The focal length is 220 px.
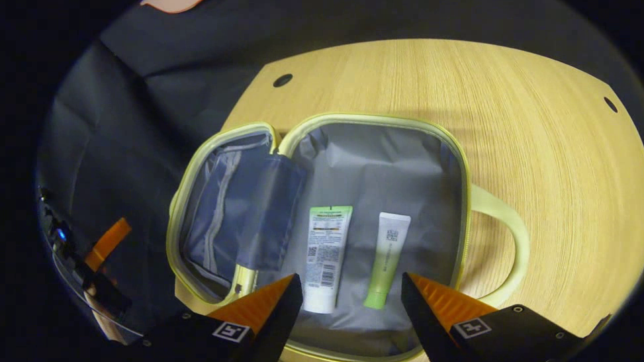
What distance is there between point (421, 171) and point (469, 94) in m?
0.195

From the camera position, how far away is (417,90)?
30.3cm

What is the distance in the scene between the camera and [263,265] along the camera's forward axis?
21.1 centimetres

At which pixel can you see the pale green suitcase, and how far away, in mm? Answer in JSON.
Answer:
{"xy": [460, 163], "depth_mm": 165}

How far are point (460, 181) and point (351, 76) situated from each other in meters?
0.328

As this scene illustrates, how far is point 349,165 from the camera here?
0.275m

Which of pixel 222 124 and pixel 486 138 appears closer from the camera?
pixel 486 138

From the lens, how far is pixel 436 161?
8.37 inches

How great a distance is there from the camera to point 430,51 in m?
0.323

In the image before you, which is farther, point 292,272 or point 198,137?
point 198,137

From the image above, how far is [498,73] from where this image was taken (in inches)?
9.55

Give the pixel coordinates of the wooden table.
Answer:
(549, 143)

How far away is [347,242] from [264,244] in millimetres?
91

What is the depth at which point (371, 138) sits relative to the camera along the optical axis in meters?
0.243

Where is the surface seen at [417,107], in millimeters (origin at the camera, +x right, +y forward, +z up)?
(146, 291, 132)

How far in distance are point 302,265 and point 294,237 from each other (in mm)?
41

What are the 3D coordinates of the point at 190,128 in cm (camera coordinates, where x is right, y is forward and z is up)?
(-49.4, 66.8, 22.3)

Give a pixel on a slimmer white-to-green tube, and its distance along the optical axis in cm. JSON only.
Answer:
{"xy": [386, 259], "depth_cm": 19.8}

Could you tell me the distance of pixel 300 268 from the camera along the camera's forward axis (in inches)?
8.92

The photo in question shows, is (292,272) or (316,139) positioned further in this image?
(316,139)
